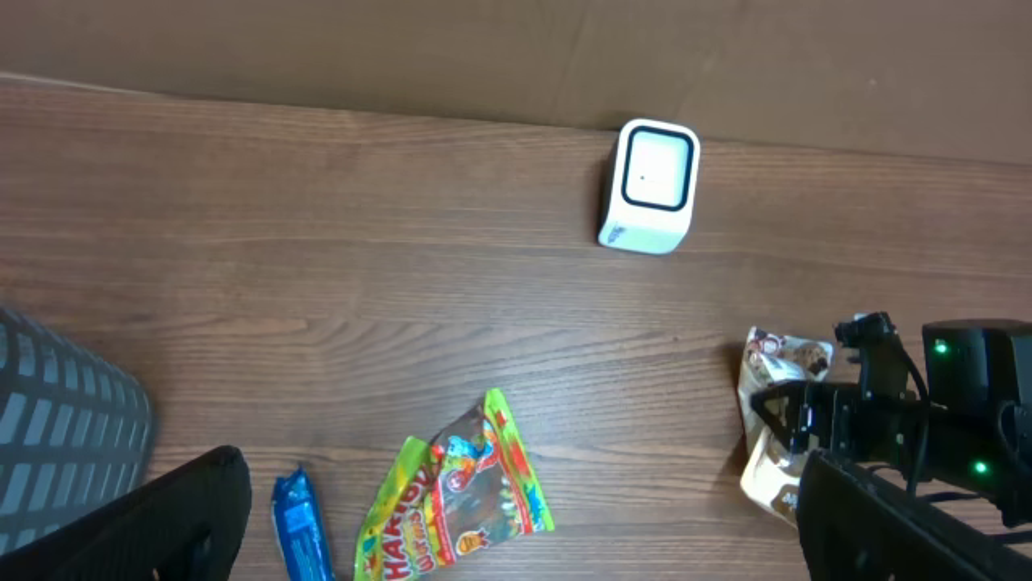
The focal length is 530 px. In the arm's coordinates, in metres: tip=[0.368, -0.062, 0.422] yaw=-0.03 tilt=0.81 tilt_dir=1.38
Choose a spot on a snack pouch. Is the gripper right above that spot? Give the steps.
Snack pouch: pixel (460, 499)
Going straight down, the gripper lands at: (442, 478)
Gap right in the picture ~ 0.016 m
Gap up in the picture ~ -0.017 m
Picture right, in the arm's axes = (cos(yaw), sin(yaw)) = (cos(-0.03), sin(-0.03)) = (1.000, -0.030)
Picture up, in the arm's axes = (-sin(yaw), cos(yaw)) = (0.030, 1.000)
Move = gap right * picture right + gap up * picture up = 0.016 * (1.000, -0.030) + (-0.017) * (0.030, 1.000) = (0.015, -0.017) m
Goal = tip + move = (0.368, -0.062) + (0.015, -0.017) = (0.383, -0.079) m
Distance to move = sqrt(0.015**2 + (-0.017)**2) = 0.023 m
Lined up (within 0.02 m)? 0.023 >= 0.02, so no
